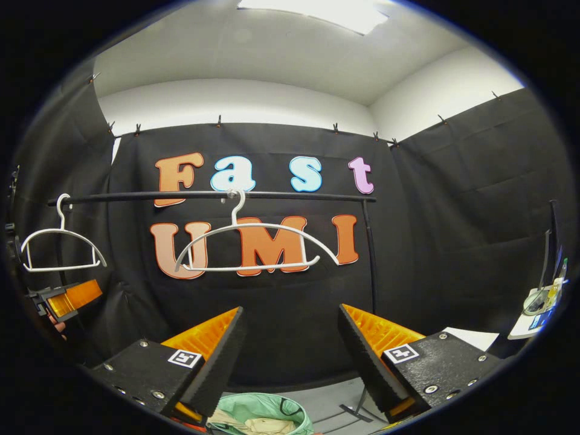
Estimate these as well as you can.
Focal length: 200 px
Q: Could you tell me how far apart the black rail at column 286, row 194 and the point at column 142, row 230 really are? Answer in a sentence.
A: The real-world distance between the black rail at column 286, row 194 and the point at column 142, row 230 is approximately 34.1 inches.
Q: Could you tell me how far apart the point at column 329, row 235 and the point at column 356, row 165 really are? Answer in a sentence.
A: The real-world distance between the point at column 329, row 235 and the point at column 356, row 165 is approximately 24.1 inches.
Q: Could you tell me how far apart the point at column 315, row 306 and the point at column 191, row 165 really are? Answer in a sentence.
A: The real-world distance between the point at column 315, row 306 and the point at column 191, row 165 is approximately 45.6 inches.
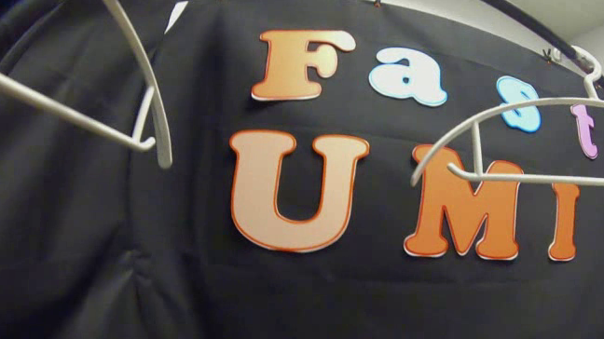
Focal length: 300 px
Q: Could you tell me how far apart the point at column 589, row 285 and the point at column 286, row 83 really are? Answer in a sentence.
A: The real-world distance between the point at column 589, row 285 and the point at column 286, row 83 is approximately 47.6 inches.
Q: Could you tell me how far apart the point at column 183, row 47 and the point at column 429, row 83 really are? Answer in a sentence.
A: The real-world distance between the point at column 183, row 47 and the point at column 429, row 83 is approximately 30.8 inches.
Q: Could you tell me how far apart the point at column 408, row 63 and the point at column 230, row 249 really are? Answer in a sentence.
A: The real-world distance between the point at column 408, row 63 and the point at column 230, row 249 is approximately 31.2 inches.
